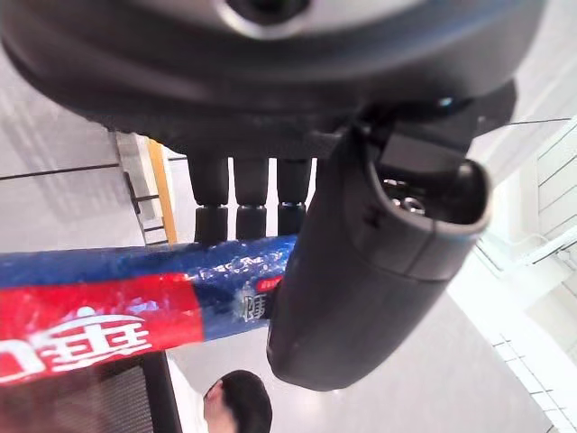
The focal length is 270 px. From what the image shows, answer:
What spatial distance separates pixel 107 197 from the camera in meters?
0.466

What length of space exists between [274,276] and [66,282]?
0.214 feet

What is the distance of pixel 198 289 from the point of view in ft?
0.311

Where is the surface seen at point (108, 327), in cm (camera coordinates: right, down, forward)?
(-5.4, 3.0, 8.0)

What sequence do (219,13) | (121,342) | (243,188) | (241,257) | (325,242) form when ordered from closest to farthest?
(219,13) → (325,242) → (121,342) → (241,257) → (243,188)

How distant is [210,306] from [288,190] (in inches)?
2.70

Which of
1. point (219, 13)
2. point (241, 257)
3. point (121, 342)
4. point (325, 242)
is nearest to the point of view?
point (219, 13)

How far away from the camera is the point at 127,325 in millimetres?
83

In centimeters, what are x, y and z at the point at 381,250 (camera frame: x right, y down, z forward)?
(1.8, 0.5, 5.2)

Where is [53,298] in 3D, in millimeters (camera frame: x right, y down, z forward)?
(-66, 20, 76)

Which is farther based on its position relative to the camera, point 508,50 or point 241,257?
point 241,257

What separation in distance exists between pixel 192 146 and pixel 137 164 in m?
0.285

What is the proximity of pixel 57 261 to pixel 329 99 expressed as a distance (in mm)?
95

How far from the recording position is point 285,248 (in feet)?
0.368

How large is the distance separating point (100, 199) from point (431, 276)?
0.545m

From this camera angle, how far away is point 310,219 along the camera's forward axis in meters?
0.066

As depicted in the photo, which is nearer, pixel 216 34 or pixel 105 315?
pixel 216 34

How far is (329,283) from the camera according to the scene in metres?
0.064

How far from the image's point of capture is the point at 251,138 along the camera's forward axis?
7.0 centimetres

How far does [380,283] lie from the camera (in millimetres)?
57

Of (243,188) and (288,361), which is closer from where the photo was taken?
(288,361)

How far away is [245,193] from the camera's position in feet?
0.444
